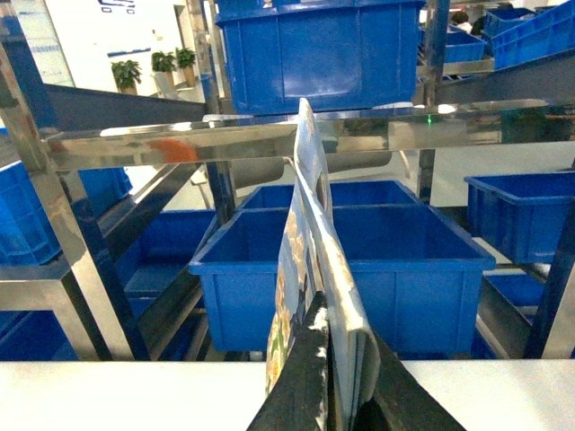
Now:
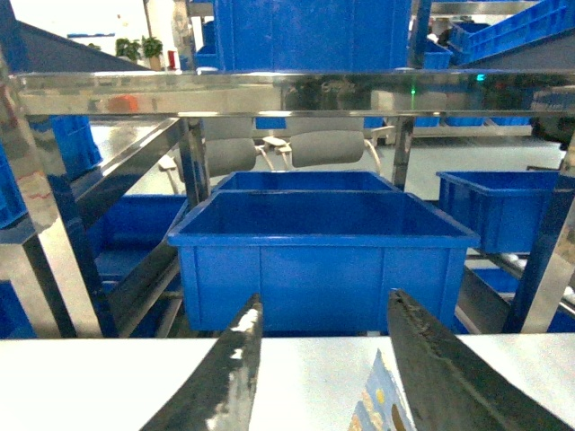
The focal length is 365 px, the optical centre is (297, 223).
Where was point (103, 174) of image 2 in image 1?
[134, 202]
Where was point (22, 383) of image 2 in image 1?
[65, 404]
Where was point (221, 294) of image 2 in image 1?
[241, 318]
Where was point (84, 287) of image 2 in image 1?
[115, 314]
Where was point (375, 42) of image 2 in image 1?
[384, 65]
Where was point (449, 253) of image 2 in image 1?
[463, 276]
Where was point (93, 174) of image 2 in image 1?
[125, 203]
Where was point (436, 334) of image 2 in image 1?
on the gripper
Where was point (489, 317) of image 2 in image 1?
[512, 337]
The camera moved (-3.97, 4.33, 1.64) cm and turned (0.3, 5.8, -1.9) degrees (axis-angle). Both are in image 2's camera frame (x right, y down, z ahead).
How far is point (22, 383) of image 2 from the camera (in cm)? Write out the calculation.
In image 1: (65, 404)
Lens distortion: small
With the camera's turn undone = (65, 404) rotated by (-0.3, -5.8, 1.9) degrees = (2, 411)
Parallax in y = 411 − 383 = 28 px
Pixels from centre = 411 − 223 = 188 px
Depth = (focal length × move down − pixels from centre × move ahead) ÷ parallax = (365 × 4.33 − 188 × 1.64) ÷ 28 = (1580.45 − 308.32) ÷ 28 = 1272.13 ÷ 28 = 45.4 cm
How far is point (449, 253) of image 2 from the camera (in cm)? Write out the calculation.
In image 1: (463, 276)
Lens distortion: small
With the camera's turn undone = (463, 276) rotated by (-0.3, -5.8, 1.9) degrees = (419, 281)
Parallax in x = 419 − 449 = -30 px
Pixels from centre = 419 − 297 = 122 px
Depth = (focal length × move right − pixels from centre × move ahead) ÷ parallax = (365 × (-3.97) − 122 × 1.64) ÷ (-30) = (-1449.05 − 200.08) ÷ (-30) = -1649.13 ÷ (-30) = 55.0 cm
